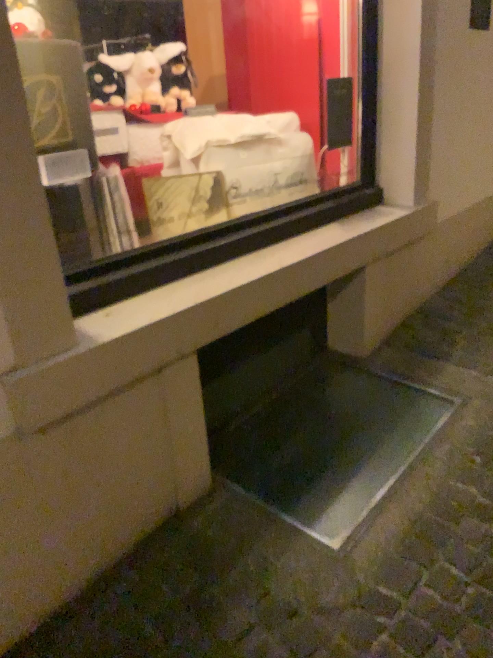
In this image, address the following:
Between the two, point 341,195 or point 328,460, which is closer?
point 328,460

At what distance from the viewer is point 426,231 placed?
9.17ft

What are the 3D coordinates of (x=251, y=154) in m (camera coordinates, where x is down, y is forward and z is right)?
(-0.72, 2.40, 0.03)

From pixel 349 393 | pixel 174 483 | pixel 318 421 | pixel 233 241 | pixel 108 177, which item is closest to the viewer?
pixel 174 483

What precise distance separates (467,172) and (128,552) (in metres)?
2.59

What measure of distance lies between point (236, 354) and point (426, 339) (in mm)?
1010

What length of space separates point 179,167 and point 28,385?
148 centimetres

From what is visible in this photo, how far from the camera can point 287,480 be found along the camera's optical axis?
1919 millimetres

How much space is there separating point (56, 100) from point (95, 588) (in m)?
1.40

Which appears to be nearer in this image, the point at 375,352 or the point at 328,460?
the point at 328,460

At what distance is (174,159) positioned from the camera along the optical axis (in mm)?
2525

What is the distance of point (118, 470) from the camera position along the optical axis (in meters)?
1.58

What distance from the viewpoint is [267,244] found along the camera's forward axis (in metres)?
2.12

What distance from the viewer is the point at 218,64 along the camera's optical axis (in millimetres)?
3469

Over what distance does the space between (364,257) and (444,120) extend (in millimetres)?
1057

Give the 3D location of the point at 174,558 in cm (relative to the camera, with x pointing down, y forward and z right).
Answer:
(70, 166, -21)

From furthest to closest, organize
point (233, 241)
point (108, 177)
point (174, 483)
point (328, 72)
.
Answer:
1. point (328, 72)
2. point (233, 241)
3. point (108, 177)
4. point (174, 483)

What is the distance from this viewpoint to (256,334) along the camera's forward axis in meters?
2.25

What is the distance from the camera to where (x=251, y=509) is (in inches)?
71.7

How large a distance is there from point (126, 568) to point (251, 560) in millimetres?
370

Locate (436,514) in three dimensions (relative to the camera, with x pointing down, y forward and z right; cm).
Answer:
(60, 173, 59)

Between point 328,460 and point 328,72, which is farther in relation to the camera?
point 328,72

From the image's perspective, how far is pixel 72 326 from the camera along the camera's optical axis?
4.68ft
